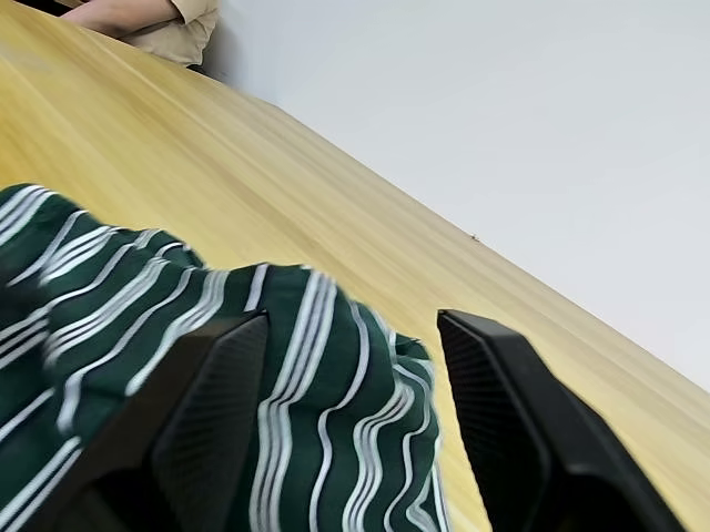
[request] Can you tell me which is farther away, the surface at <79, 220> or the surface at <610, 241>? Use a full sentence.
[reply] Checking the surface at <79, 220> against the surface at <610, 241>, the farther from the camera turns out to be the surface at <610, 241>.
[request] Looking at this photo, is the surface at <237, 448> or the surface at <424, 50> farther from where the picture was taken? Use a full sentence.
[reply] Of the surface at <237, 448> and the surface at <424, 50>, the more distant from the viewpoint is the surface at <424, 50>.
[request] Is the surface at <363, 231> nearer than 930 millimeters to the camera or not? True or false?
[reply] true
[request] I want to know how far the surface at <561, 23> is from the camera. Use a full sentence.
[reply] The estimated depth of the surface at <561, 23> from the camera is 515 millimeters.
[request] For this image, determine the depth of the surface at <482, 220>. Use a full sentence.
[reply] The surface at <482, 220> is at a depth of 639 millimeters.
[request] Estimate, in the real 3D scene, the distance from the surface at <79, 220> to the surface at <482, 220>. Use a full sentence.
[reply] Going straight from the surface at <79, 220> to the surface at <482, 220> covers 613 millimeters.
